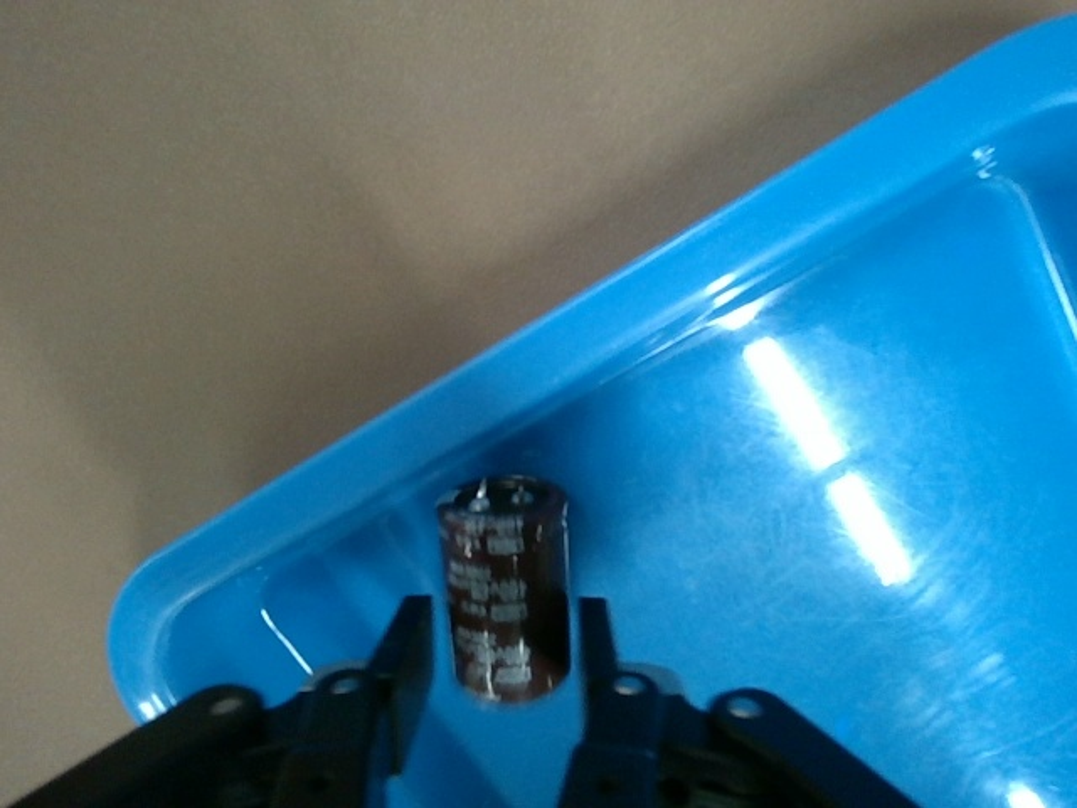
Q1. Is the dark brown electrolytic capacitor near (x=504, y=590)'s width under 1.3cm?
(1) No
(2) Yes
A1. 1

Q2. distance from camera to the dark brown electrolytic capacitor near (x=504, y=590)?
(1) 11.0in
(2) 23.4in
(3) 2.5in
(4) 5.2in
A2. 4

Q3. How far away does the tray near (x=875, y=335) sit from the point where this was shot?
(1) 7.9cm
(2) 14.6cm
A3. 2

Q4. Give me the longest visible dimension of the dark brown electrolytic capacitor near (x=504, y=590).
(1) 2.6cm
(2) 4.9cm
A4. 2

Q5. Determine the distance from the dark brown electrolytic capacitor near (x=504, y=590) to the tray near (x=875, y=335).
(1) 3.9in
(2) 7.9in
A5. 1

